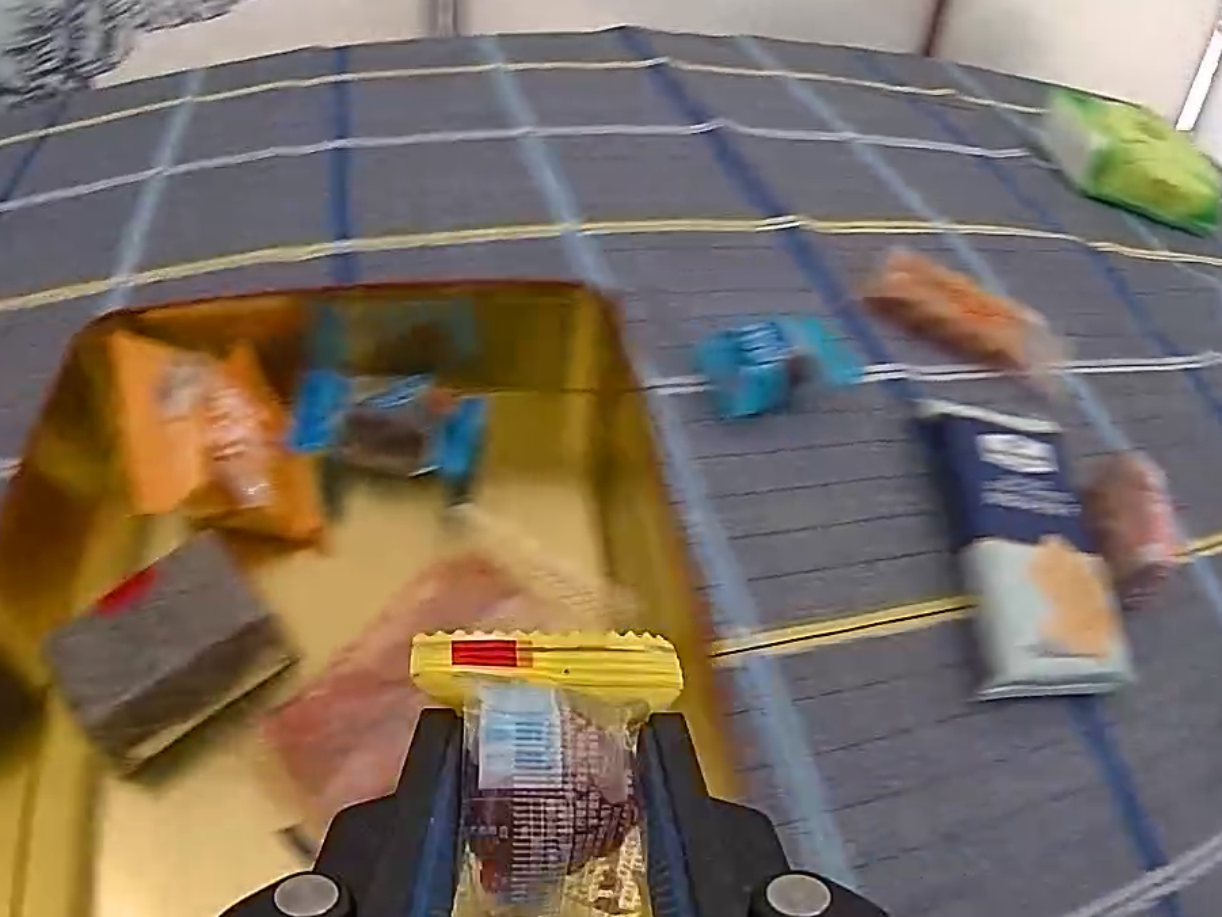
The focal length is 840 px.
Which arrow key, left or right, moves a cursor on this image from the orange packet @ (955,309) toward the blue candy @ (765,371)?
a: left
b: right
a
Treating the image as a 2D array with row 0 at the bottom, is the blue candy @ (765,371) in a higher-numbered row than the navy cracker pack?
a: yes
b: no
a
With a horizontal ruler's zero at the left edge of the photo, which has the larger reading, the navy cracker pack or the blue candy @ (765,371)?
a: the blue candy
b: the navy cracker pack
b
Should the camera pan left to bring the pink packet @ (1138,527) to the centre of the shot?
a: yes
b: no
b
